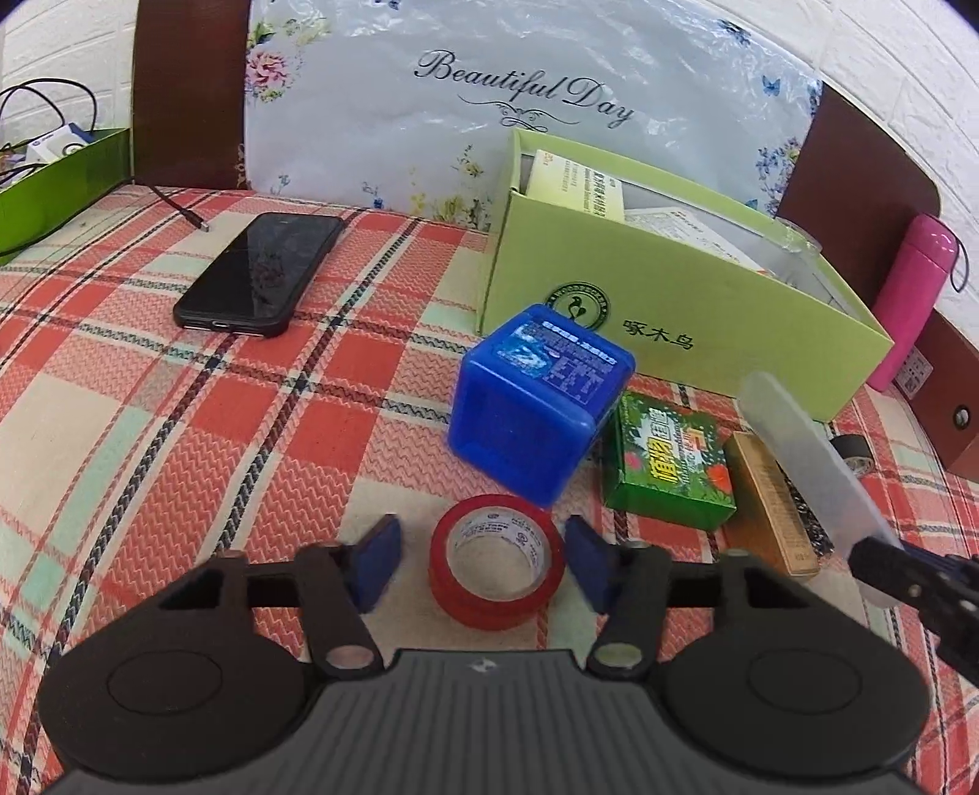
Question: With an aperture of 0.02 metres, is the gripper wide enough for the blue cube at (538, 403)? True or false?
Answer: False

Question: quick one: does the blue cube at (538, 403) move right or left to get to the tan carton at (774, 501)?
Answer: right

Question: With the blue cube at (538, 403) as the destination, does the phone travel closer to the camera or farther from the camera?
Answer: closer

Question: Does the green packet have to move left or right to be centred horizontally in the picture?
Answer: left

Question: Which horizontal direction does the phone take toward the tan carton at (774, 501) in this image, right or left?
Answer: right

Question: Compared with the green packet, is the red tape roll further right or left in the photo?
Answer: left

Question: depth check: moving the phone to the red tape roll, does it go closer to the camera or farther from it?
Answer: closer

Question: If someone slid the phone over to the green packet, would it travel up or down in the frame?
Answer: down

